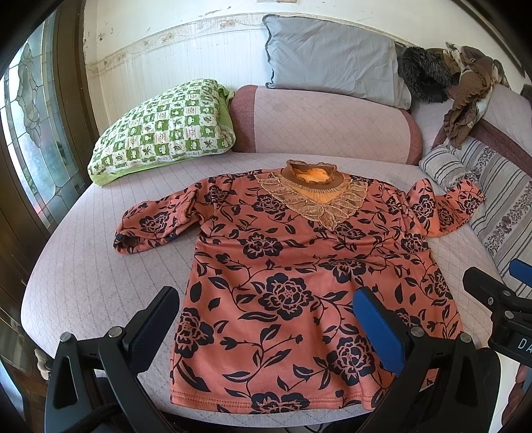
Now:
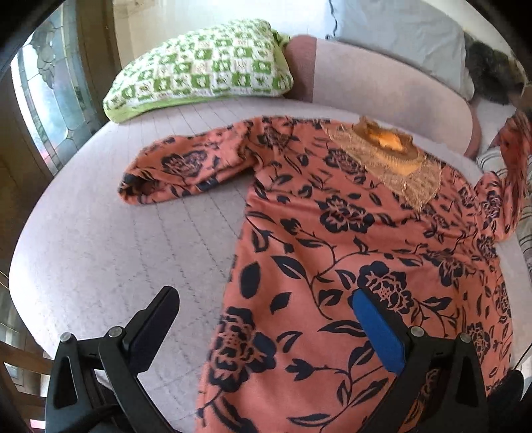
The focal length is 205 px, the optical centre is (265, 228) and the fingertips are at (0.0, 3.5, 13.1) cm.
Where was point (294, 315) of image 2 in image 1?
[223, 311]
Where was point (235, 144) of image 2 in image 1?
[184, 208]
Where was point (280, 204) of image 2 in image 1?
[216, 245]
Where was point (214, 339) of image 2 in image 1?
[178, 327]
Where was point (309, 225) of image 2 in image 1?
[235, 256]
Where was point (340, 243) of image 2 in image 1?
[254, 265]
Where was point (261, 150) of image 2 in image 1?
[205, 207]
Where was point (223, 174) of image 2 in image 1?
[179, 229]
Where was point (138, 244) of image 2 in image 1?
[131, 280]
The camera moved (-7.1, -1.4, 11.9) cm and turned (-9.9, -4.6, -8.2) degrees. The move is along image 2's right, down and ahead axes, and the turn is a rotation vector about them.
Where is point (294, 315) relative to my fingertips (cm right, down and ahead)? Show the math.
Match in image 1: (223, 311)
Lens distortion: too large to triangulate
Estimated depth ~ 15.6 cm
Right of the camera ~ 2.3 cm
Down from the camera ~ 7.1 cm
Offset = (right, down, depth) - fingertips = (2.3, 7.1, 15.6) - (0.0, 3.5, 13.1) = (2.3, 3.6, 2.5) cm
Would closing now pinch that exact spot? no
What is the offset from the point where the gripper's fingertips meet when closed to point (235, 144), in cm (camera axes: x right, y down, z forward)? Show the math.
Match in image 1: (184, 208)
Lens distortion: too large to triangulate
Estimated depth ~ 23.4 cm
Right of the camera ~ -3.8 cm
Down from the camera ~ -10.2 cm
Offset = (right, down, depth) - fingertips = (-3.8, -10.2, 23.4) - (0.0, 3.5, 13.1) = (-3.8, -13.7, 10.3) cm
Would closing now pinch that exact spot? no
